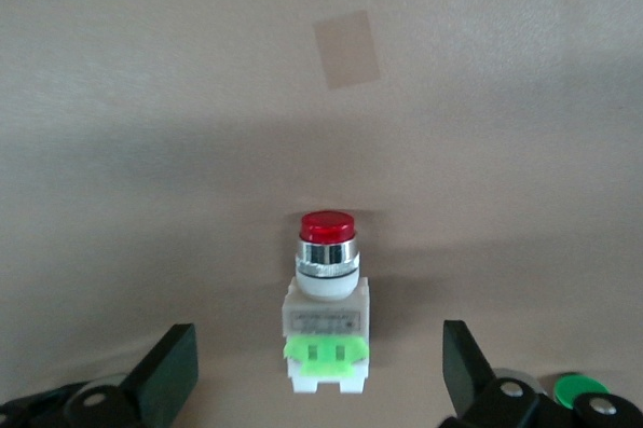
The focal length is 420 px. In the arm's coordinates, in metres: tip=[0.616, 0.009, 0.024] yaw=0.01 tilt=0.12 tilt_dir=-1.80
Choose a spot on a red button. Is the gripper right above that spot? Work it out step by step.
Red button: pixel (325, 228)
Going straight down, the gripper lands at: (324, 318)
Gap right in the image ≈ 0.001 m
Gap up in the image ≈ 0.039 m
Image right, in the arm's axes = (cos(yaw), sin(yaw)) = (cos(0.01), sin(0.01)) = (1.000, 0.010)
Image up, in the arm's axes = (-sin(yaw), cos(yaw)) = (-0.010, 1.000)
Move = gap right · image right + gap up · image up = 0.001 · (1.000, 0.010) + 0.039 · (-0.010, 1.000) = (0.001, 0.039) m
New position = tip + move = (0.616, 0.009) + (0.001, 0.039) = (0.617, 0.048) m
Distance to move = √(0.001² + 0.039²) = 0.039 m
Lined up (within 0.02 m)? 0.039 ≥ 0.02, so no
